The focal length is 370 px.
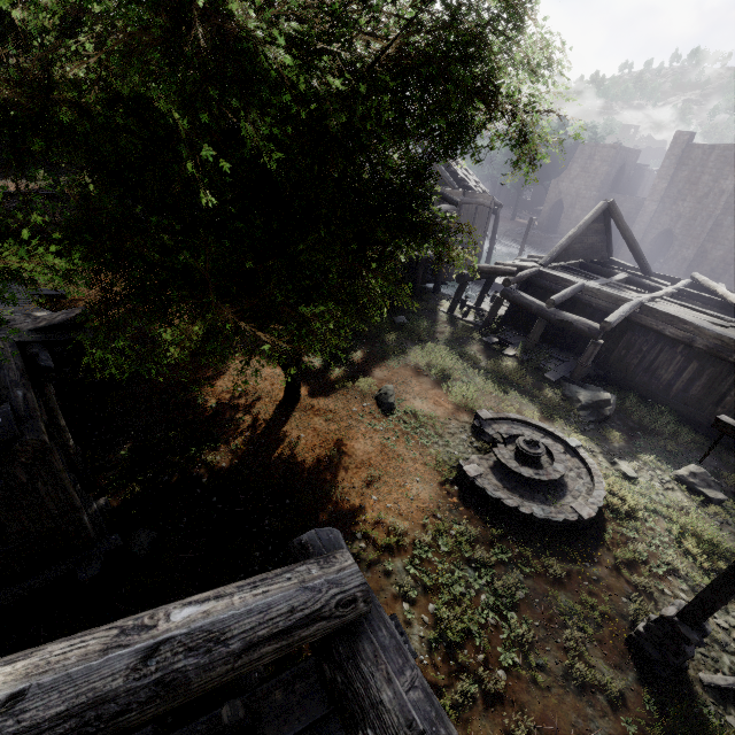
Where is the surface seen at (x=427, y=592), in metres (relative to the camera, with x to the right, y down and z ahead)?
(1.20, 4.49, 7.34)

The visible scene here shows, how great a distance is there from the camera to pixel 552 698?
619 cm

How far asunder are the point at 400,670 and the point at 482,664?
5734 millimetres

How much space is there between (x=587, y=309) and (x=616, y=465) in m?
7.61

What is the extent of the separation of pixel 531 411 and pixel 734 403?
7233mm

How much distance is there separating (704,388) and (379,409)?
1230 centimetres

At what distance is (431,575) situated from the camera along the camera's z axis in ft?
24.8

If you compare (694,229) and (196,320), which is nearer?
(196,320)

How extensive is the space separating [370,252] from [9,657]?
6.41 m

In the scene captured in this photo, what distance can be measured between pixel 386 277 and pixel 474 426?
7.01 m

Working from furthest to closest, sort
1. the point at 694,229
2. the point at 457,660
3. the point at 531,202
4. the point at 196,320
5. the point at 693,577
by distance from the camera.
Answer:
the point at 531,202
the point at 694,229
the point at 693,577
the point at 457,660
the point at 196,320

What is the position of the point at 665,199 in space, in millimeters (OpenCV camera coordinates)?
(29422, -16610, 36281)

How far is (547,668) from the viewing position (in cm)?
655

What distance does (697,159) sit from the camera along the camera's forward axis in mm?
33781

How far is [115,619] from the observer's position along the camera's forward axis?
6.12 meters

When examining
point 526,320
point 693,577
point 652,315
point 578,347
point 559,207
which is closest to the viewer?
point 693,577

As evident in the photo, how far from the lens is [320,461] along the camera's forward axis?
971 cm

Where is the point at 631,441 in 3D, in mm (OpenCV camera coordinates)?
(9178, 2579, 12797)

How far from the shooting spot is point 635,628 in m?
6.94

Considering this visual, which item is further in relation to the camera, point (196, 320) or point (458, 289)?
point (458, 289)

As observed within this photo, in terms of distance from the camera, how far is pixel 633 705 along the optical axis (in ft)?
20.7

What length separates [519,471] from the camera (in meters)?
9.67
